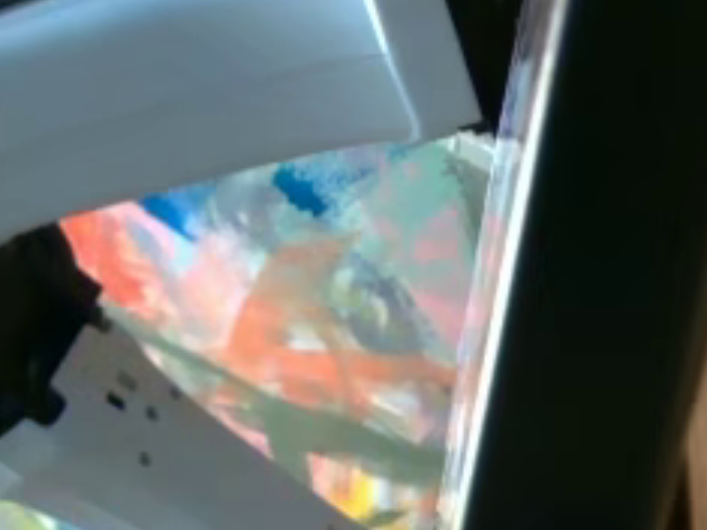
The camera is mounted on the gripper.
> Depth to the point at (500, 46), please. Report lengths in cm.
22 centimetres
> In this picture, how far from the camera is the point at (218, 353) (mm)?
1163 millimetres
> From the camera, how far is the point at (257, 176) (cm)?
100 centimetres
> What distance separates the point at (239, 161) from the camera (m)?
0.26 metres
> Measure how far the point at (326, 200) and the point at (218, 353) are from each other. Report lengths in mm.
269 millimetres
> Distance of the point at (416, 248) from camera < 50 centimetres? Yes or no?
no
